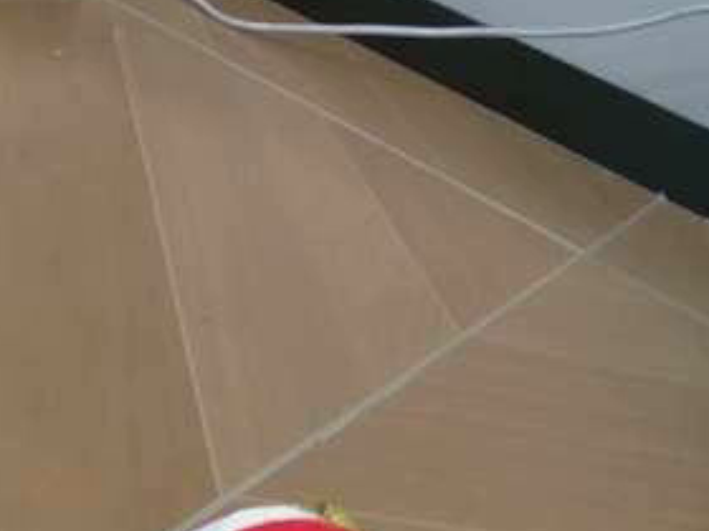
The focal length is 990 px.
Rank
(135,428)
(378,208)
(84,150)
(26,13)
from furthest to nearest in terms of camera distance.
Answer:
(26,13), (378,208), (84,150), (135,428)

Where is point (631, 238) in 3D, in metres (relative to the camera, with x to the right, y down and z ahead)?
(0.182, -0.015, 0.699)

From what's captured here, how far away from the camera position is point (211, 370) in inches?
13.80

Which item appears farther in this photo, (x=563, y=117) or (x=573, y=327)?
(x=563, y=117)

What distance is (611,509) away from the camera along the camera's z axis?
0.37 meters

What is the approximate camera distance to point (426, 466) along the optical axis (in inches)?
13.82

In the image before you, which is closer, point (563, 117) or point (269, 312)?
point (269, 312)

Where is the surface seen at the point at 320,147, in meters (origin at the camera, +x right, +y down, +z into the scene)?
(-0.022, -0.071, 0.622)

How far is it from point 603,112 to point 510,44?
0.10m

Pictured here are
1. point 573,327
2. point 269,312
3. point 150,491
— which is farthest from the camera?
point 573,327

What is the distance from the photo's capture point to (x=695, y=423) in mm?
471

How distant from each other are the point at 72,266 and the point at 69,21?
337 millimetres

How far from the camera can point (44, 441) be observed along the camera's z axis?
0.918ft

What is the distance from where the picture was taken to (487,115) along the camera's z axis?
0.86 metres

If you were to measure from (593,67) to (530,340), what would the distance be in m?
0.42

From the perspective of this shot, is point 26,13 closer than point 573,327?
No

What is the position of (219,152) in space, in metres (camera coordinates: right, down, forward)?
(-0.075, -0.061, 0.548)

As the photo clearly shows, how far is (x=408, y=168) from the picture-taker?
651 mm

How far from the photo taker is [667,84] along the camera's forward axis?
0.82 metres

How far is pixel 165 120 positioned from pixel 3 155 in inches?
5.39

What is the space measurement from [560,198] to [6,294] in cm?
46.1

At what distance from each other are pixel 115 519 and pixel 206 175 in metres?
0.28

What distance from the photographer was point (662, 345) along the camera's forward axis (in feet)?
1.79
